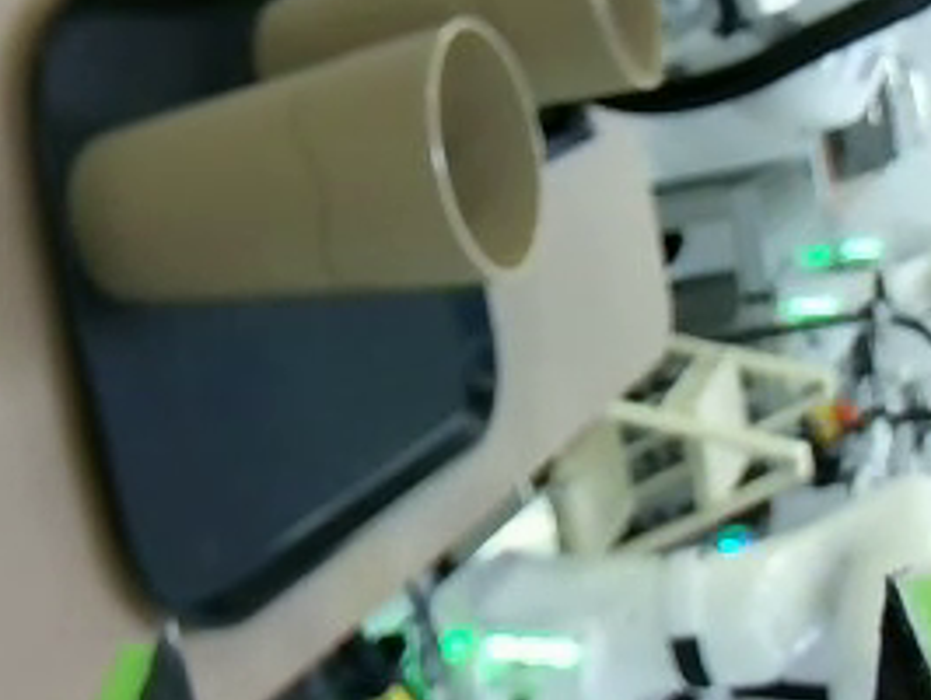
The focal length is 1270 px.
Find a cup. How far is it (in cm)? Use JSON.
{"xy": [372, 173], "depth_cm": 38.9}
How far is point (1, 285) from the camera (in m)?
0.423
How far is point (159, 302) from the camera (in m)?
0.496
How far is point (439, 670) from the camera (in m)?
0.916
